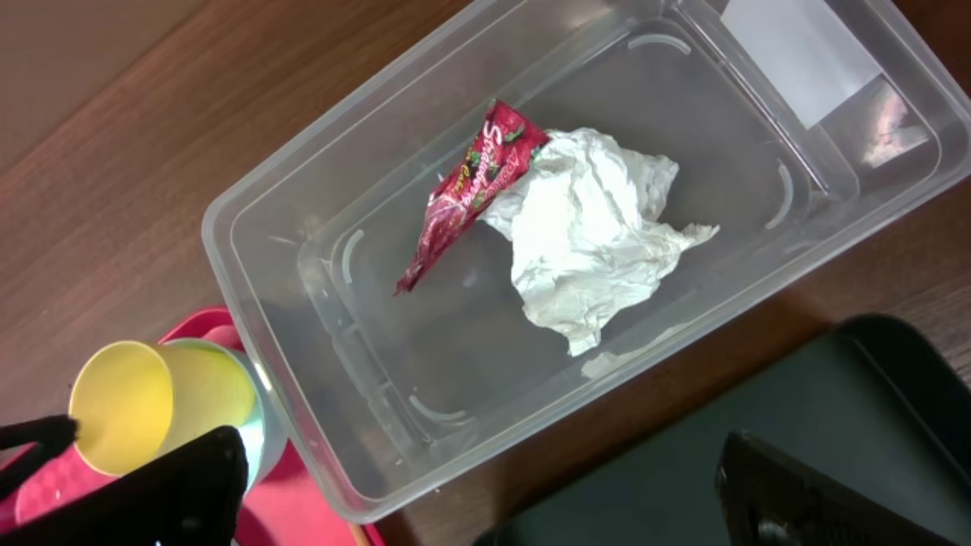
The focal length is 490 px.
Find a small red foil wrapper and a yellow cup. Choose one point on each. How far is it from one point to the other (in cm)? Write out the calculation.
Small red foil wrapper: at (510, 138), depth ≈ 29.5 cm
Yellow cup: at (157, 393), depth ≈ 28.4 cm
Difference across the image ≈ 25.5 cm
Depth difference = 29.5 - 28.4 = 1.1 cm
Total distance = √(difference across the image² + depth difference²) = √(25.5² + 1.1²) = 25.5 cm
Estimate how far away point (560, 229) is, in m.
0.28
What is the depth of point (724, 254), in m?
0.30
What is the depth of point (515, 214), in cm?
29.8
